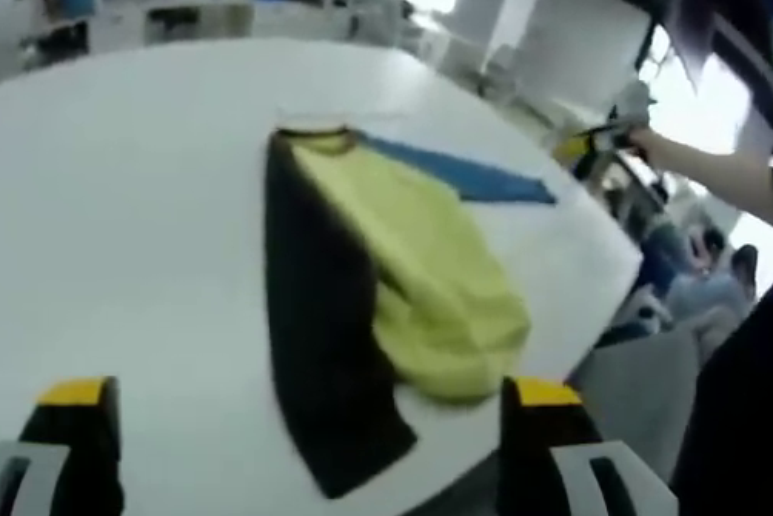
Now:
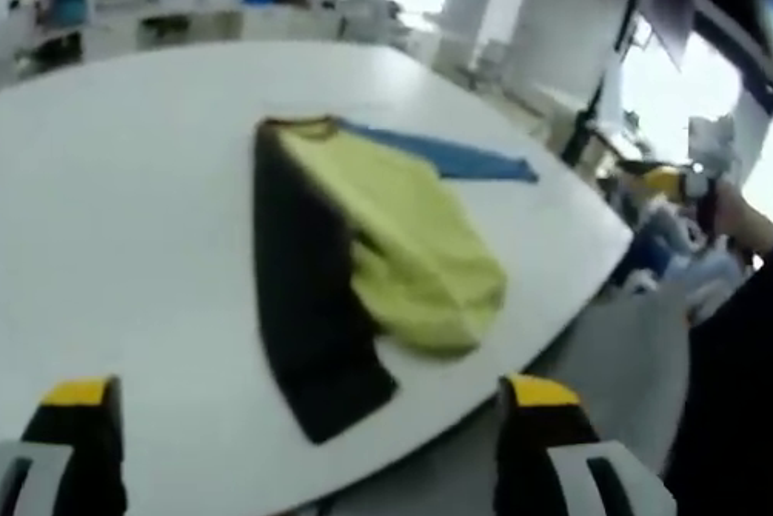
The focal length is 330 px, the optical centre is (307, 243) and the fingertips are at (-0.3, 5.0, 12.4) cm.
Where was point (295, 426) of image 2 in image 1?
[307, 479]
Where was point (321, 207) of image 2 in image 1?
[336, 233]
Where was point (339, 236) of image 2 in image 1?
[358, 269]
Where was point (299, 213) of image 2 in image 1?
[312, 237]
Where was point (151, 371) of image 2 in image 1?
[154, 391]
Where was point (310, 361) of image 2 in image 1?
[324, 404]
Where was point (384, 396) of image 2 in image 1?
[401, 449]
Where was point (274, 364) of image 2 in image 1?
[285, 407]
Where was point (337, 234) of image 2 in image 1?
[355, 267]
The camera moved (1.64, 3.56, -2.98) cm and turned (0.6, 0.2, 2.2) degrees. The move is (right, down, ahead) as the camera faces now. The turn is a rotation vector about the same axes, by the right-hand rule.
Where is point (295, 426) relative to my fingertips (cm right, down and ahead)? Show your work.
In image 1: (307, 479)
Lens distortion: too large to triangulate
Estimated depth: about 22.2 cm
Right of the camera: about -0.9 cm
Down from the camera: about 13.8 cm
From the fingertips = (right, down, depth) - fingertips = (-0.9, 13.8, 22.2) - (-0.3, 5.0, 12.4) = (-0.6, 8.8, 9.8) cm
Between the fingers? no
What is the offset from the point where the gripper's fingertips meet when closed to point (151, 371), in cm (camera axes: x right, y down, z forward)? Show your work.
In image 1: (154, 391)
Lens distortion: too large to triangulate
Estimated depth: about 23.3 cm
Right of the camera: about -12.7 cm
Down from the camera: about 10.5 cm
From the fingertips = (right, down, depth) - fingertips = (-12.7, 10.5, 23.3) - (-0.3, 5.0, 12.4) = (-12.4, 5.5, 10.9) cm
Between the fingers? no
